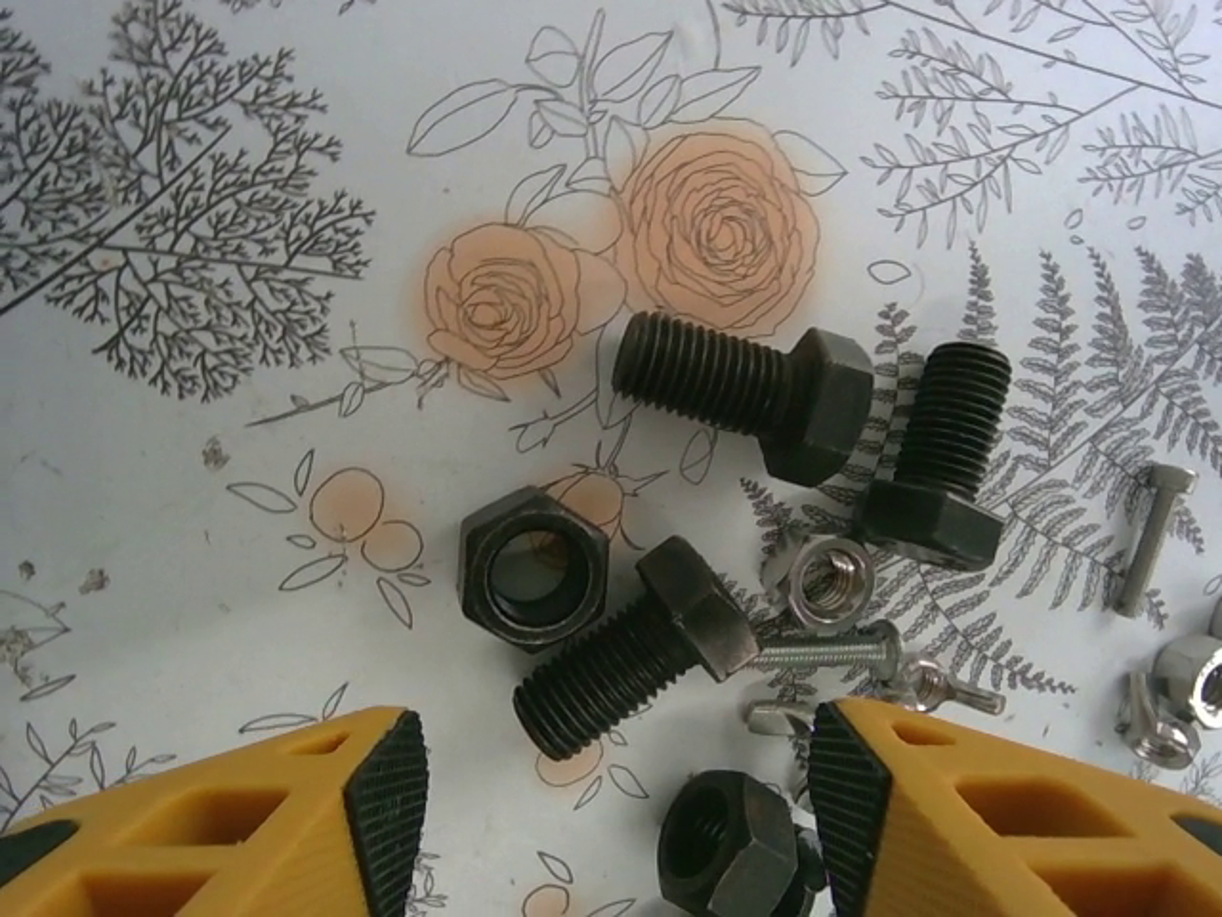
Operator: If you rotated the image a half turn, which side of the black nut at (x=541, y=621) would the black screw at (x=804, y=400) be on, right or left?
Robot: left
Operator: Which way should the black screw at (x=804, y=400) slide to reach the farther side edge of the photo, right or left?
Robot: left
Operator: Would light from a torch held at the black nut at (x=541, y=621) have to travel left or right across the picture to reach the silvery nut at (x=821, y=577)?
Robot: right
